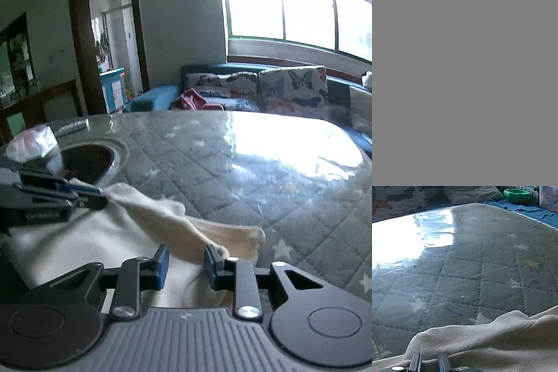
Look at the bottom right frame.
Report the depth value at pixel column 437, row 250.
36.2 centimetres
how far away is pixel column 473, row 241 from the camera in this shot
40.0 centimetres
I'd like to know the distance between pixel column 454, row 282 and the cream cloth near column 487, row 343.
12.0 centimetres
how far away is the cream cloth near column 487, row 343 from the camera in this shot
17.9 centimetres
Please report how much more distance separates the camera from pixel column 470, row 322 than from pixel column 552, row 358.
5.2 centimetres
Check whether the distance from the camera to pixel column 380, row 211 is below 100 centimetres.
no
whether pixel column 479, row 236 is farther from the viewer than pixel column 454, row 282
yes
How far is pixel column 470, row 322 away from pixel column 479, row 236?
23.7 centimetres
